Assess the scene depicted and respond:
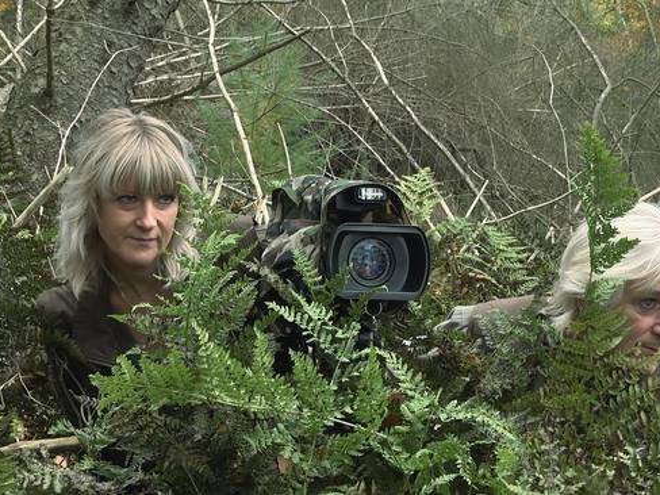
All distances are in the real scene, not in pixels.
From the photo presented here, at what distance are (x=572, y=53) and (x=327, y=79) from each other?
2409 millimetres

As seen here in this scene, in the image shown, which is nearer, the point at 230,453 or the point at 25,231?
the point at 230,453

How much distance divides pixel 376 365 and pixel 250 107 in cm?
450

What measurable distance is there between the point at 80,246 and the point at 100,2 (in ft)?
6.61

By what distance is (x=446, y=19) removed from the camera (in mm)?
9081

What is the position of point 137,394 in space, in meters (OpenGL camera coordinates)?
(-0.26, -0.20, -1.46)

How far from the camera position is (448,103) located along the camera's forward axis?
27.8ft

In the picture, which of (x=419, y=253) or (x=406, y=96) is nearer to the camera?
(x=419, y=253)

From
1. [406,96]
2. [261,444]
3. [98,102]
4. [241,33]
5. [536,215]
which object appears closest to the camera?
[261,444]

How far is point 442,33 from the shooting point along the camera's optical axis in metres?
9.27

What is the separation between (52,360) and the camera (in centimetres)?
202

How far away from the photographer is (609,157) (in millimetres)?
1514

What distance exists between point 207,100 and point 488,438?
5.03 metres

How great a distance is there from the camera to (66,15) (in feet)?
13.8

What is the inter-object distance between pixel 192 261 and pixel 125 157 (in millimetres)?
853

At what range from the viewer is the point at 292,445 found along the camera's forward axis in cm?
146

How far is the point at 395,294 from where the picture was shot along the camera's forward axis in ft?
6.17

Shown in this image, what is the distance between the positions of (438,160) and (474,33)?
5.31 ft

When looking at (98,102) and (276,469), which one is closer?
(276,469)

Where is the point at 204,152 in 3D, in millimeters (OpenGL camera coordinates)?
(-656, 500, -5740)

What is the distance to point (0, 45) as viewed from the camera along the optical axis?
6998 millimetres

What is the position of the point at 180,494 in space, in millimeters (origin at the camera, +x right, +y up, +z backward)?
(-208, -344, -1523)

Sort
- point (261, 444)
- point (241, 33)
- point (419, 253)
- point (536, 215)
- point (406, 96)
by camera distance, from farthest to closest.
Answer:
point (406, 96) > point (241, 33) > point (536, 215) > point (419, 253) > point (261, 444)
